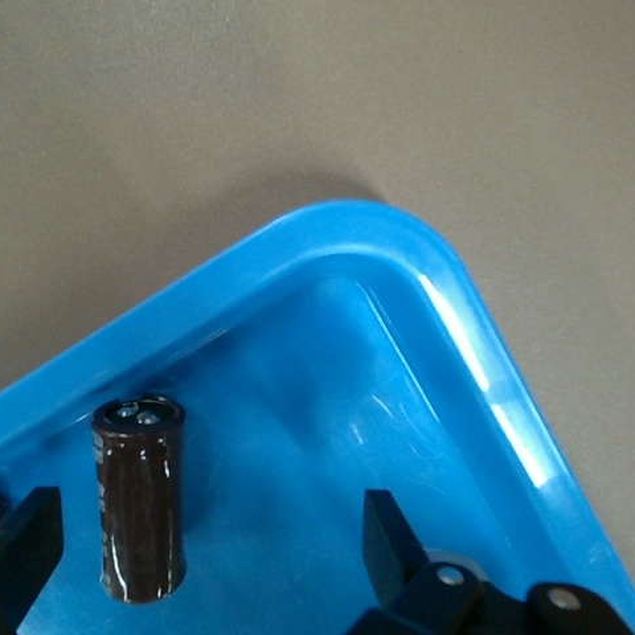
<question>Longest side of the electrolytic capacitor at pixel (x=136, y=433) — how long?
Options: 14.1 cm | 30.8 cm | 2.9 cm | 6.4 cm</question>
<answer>6.4 cm</answer>
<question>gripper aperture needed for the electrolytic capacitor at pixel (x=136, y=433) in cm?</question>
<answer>2.5 cm.</answer>
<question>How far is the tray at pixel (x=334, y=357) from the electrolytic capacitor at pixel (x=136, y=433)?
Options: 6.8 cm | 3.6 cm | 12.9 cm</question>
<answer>6.8 cm</answer>
